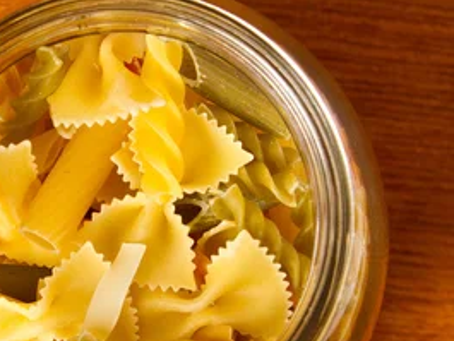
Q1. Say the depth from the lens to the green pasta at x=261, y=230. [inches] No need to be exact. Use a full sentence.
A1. The camera sees the green pasta at x=261, y=230 at a depth of 16 inches.

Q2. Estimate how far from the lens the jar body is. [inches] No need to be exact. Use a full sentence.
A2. Measured from the camera, the jar body is 15 inches away.

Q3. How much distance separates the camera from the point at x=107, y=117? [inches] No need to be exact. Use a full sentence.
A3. The point at x=107, y=117 is at a depth of 16 inches.

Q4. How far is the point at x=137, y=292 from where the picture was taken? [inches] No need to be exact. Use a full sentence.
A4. The estimated depth of the point at x=137, y=292 from the camera is 16 inches.

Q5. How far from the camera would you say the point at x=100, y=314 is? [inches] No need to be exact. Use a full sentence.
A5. From the lens, the point at x=100, y=314 is about 15 inches away.

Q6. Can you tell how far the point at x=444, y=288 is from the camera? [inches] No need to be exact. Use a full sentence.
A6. The z-distance from the camera to the point at x=444, y=288 is 18 inches.

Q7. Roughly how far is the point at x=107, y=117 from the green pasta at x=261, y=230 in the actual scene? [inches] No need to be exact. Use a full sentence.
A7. The straight-line distance between the point at x=107, y=117 and the green pasta at x=261, y=230 is 2 inches.

